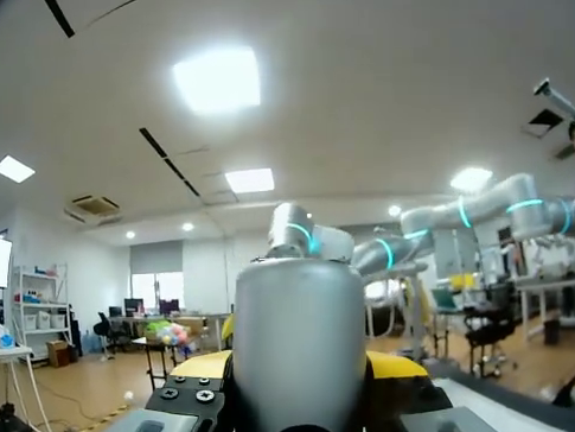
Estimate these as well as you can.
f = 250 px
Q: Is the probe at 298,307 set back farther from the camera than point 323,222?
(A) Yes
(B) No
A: (B) No
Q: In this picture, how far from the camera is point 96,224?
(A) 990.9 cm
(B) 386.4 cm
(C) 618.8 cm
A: (B) 386.4 cm
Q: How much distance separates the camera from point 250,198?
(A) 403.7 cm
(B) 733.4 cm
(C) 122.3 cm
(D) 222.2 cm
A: (A) 403.7 cm
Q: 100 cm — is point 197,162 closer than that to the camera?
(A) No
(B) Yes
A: (A) No
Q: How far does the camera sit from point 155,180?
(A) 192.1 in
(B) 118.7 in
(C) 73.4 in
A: (B) 118.7 in
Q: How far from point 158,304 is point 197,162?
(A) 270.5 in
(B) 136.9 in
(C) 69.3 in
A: (B) 136.9 in
